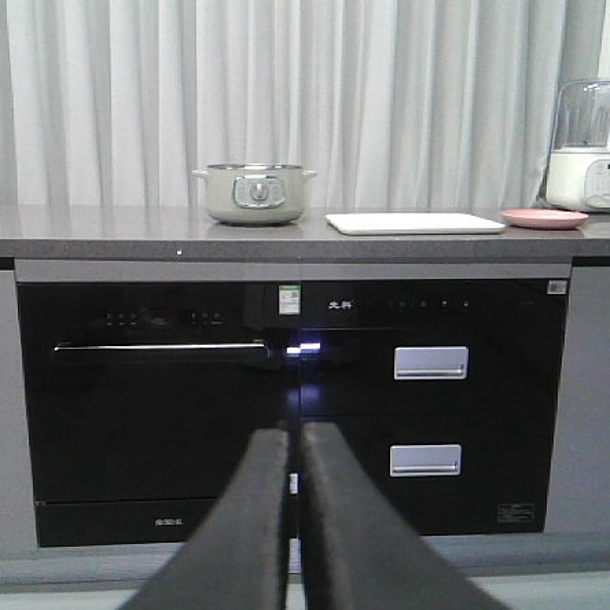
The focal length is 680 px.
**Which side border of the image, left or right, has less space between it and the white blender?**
Right

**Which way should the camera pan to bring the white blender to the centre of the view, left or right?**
Right

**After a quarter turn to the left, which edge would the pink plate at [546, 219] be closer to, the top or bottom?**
Top

